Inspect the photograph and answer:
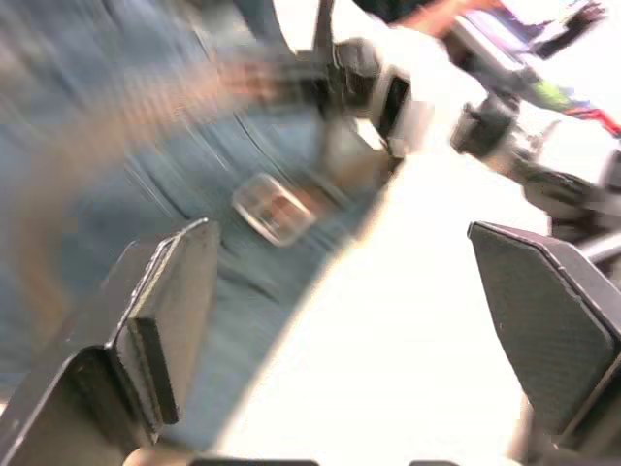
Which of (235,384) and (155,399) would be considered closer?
(155,399)

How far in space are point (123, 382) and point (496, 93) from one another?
250mm

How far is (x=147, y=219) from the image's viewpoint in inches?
11.33

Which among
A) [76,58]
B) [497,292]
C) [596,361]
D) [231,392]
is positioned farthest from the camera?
[76,58]

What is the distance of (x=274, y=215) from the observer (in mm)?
333

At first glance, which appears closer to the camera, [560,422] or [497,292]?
[560,422]

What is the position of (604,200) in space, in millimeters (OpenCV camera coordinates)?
(166, -17, 213)

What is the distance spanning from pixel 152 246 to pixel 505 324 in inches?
3.17

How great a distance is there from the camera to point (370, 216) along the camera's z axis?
14.99 inches

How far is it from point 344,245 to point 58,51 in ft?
0.98

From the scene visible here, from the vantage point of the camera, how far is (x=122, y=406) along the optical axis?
63mm

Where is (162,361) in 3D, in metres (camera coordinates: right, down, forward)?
(-0.025, 0.022, 0.066)

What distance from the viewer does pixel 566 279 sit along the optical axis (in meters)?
0.07

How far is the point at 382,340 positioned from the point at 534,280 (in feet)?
0.82

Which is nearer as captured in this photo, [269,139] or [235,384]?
[235,384]

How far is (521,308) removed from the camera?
8.2 centimetres

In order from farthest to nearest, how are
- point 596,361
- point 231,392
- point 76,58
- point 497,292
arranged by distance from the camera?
point 76,58 → point 231,392 → point 497,292 → point 596,361

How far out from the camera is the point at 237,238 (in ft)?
1.01

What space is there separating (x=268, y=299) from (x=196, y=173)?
123 millimetres

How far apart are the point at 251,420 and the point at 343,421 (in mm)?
65

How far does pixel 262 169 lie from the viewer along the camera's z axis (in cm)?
35.0

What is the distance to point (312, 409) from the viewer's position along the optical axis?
0.26 meters

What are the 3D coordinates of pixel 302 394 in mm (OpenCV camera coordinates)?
(-6, 113, 264)
